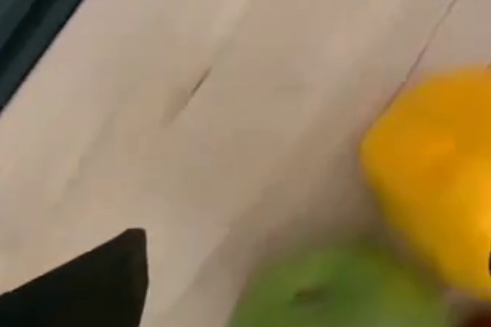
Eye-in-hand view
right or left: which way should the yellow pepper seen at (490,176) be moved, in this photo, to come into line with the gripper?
Left
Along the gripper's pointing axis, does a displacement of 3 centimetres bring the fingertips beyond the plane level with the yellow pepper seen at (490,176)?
No
